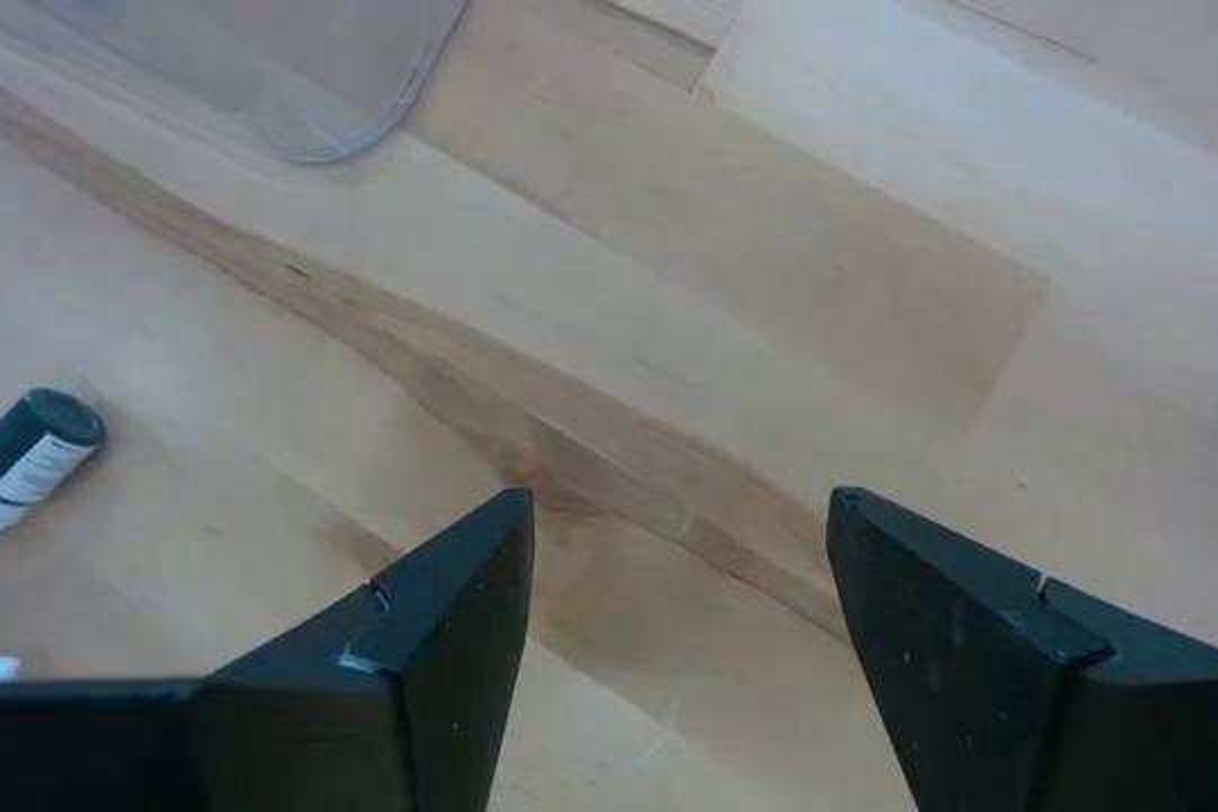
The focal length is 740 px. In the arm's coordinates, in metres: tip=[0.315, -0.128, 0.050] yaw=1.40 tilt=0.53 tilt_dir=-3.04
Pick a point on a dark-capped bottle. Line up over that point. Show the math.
Dark-capped bottle: pixel (12, 463)
Where the gripper would land: (717, 524)
Offset right in the image ≈ -0.162 m
Offset up in the image ≈ 0.014 m
Image right, in the arm's axes = (cos(yaw), sin(yaw)) = (cos(1.40), sin(1.40)) = (0.170, 0.985)
Image up, in the arm's axes = (-sin(yaw), cos(yaw)) = (-0.985, 0.170)
Move = offset right × image right + offset up × image up = -0.162 × (0.170, 0.985) + 0.014 × (-0.985, 0.170) = (-0.041, -0.157) m
New position = tip + move = (0.315, -0.128) + (-0.041, -0.157) = (0.274, -0.285) m
Distance to move = √((-0.041)² + (-0.157)²) = 0.162 m
Lined up to begin with (within 0.02 m)? 0.162 ≥ 0.02, so no
